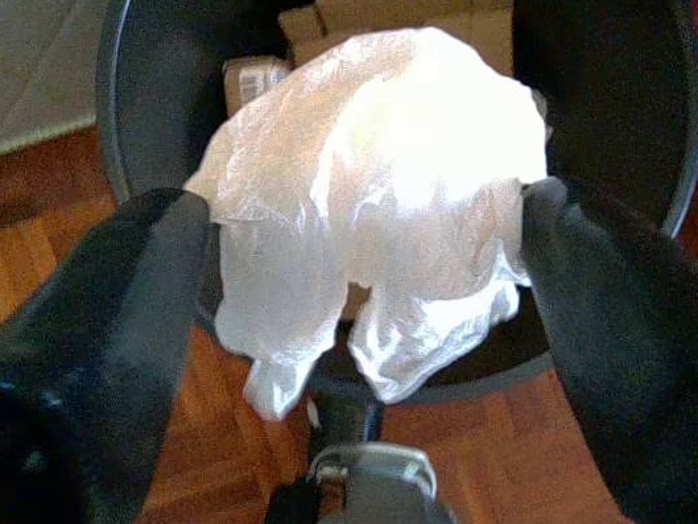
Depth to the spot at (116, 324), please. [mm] 63 mm
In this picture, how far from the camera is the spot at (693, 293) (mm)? 63 mm
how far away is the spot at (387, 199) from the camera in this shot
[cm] 9.6 cm
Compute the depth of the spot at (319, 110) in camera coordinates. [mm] 101 mm
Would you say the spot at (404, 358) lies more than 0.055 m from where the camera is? Yes
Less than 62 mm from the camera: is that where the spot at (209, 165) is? No
